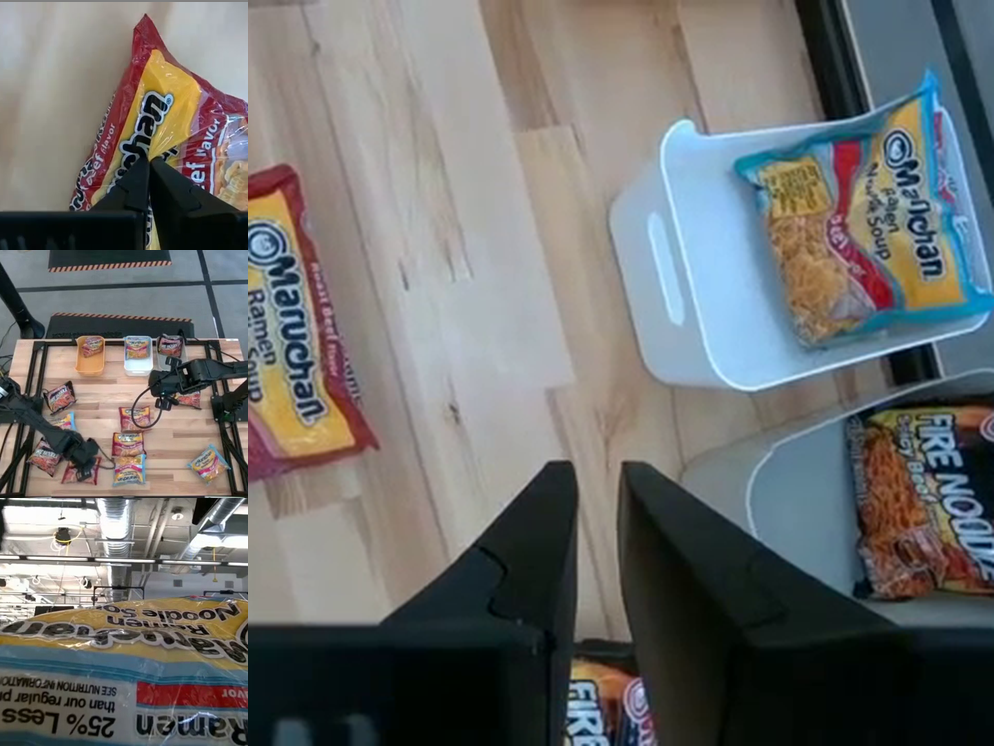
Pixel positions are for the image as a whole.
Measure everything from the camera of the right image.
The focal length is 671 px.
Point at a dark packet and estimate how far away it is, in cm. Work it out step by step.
Location: (964, 497)
Edge pixels: (959, 393), (977, 597)
Size in the image = √((977 - 959)² + (597 - 393)²) = 205 px
True size ≈ 11.7 cm
Distance = focal length × true size / size in the image = 671 × 11.7 / 205 = 38.3 cm
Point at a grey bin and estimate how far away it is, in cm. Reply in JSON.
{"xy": [795, 487], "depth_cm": 42.2}
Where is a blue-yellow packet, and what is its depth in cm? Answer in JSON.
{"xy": [870, 205], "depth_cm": 38.1}
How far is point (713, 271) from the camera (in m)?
0.418
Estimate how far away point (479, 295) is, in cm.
37.4
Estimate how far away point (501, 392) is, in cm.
37.3
